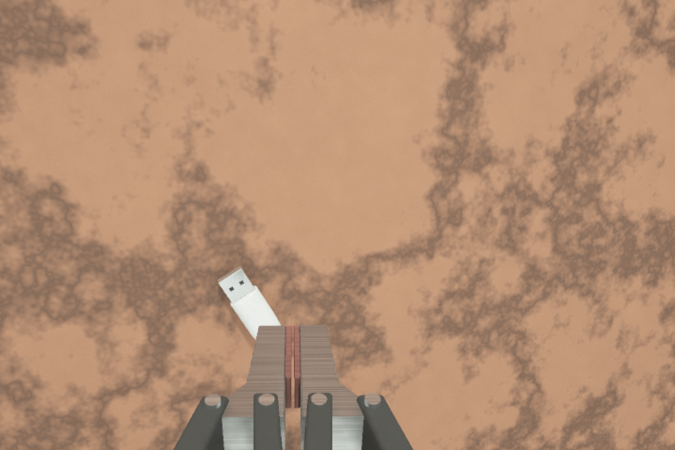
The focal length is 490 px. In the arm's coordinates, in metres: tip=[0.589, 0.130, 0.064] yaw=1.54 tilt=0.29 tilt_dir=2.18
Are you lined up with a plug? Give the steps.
Plug: pixel (247, 301)
Spot straight below the gripper: (263, 285)
Gap right in the image ≈ -0.009 m
Gap up in the image ≈ -0.003 m
Image right, in the arm's axes = (cos(yaw), sin(yaw)) = (cos(1.54), sin(1.54)) = (0.031, 1.000)
Image up, in the arm's axes = (-sin(yaw), cos(yaw)) = (-1.000, 0.031)
Move = gap right × image right + gap up × image up = -0.009 × (0.031, 1.000) + (-0.003) × (-1.000, 0.031) = (0.003, -0.009) m
Goal = tip + move = (0.589, 0.130) + (0.003, -0.009) = (0.592, 0.121) m
Length of the move = √(0.003² + (-0.009)²) = 0.009 m
Lined up (within 0.02 m)? 0.009 < 0.02, so yes
